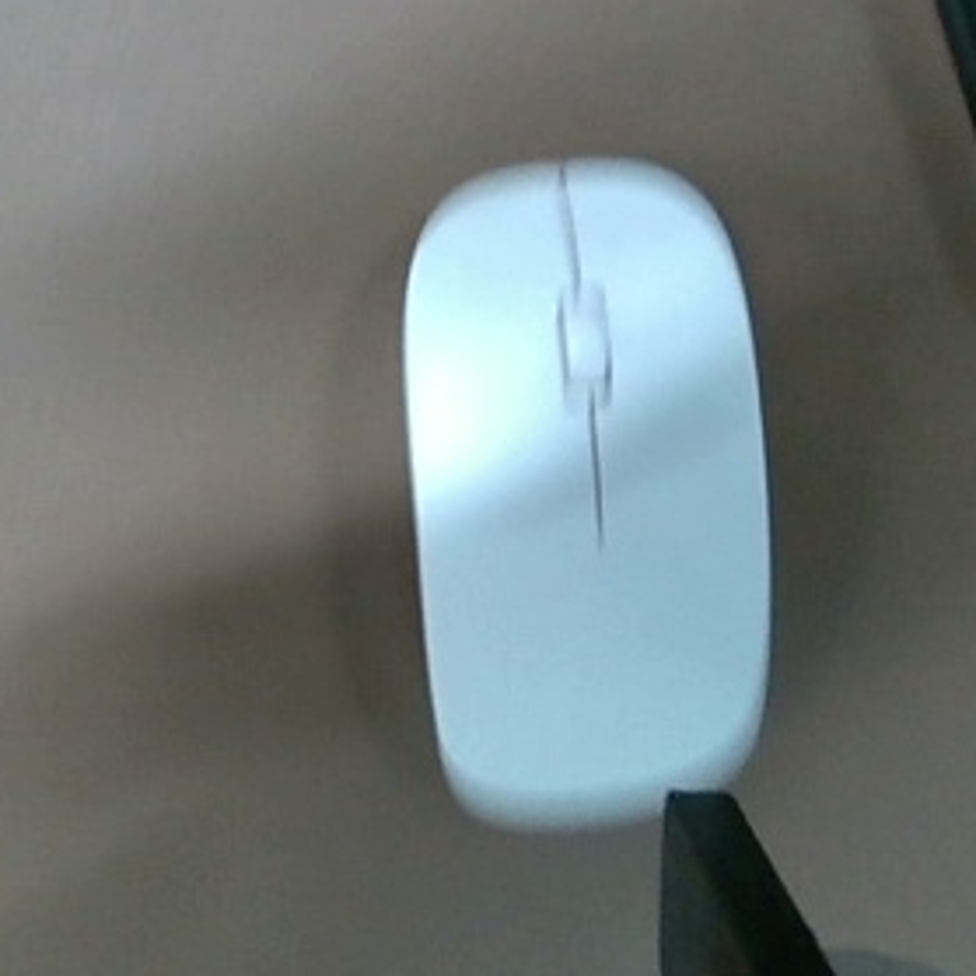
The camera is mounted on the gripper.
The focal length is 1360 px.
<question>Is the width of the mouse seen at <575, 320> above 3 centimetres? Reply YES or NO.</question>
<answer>YES</answer>
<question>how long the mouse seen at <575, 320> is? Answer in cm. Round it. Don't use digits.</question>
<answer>ten centimetres</answer>
